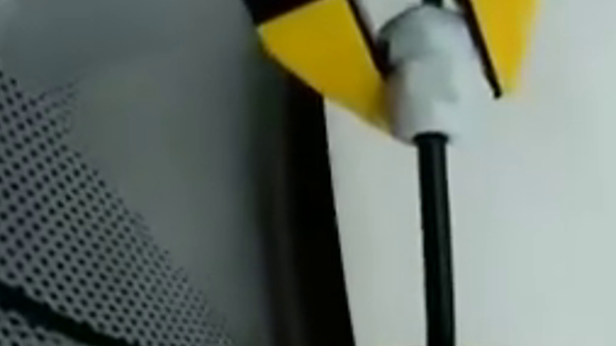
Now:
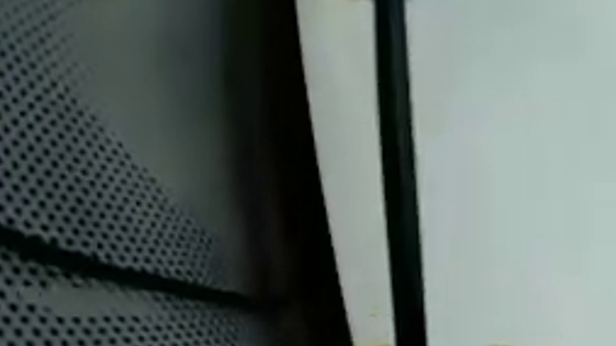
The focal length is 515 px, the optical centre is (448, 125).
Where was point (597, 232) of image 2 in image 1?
[602, 330]
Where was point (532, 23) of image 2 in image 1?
[546, 134]
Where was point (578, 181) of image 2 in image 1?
[585, 283]
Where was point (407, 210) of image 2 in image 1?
[438, 315]
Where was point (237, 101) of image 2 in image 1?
[269, 196]
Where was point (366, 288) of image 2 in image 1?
out of view
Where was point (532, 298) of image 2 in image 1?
out of view
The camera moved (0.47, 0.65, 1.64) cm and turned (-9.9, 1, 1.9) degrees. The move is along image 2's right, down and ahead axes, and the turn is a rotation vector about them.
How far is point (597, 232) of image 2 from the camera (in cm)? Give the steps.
In image 1: (602, 330)
Lens distortion: too large to triangulate
Estimated depth ≈ 19.3 cm
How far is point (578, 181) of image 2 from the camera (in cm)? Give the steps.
In image 1: (585, 283)
Lens distortion: too large to triangulate
Estimated depth ≈ 19.9 cm
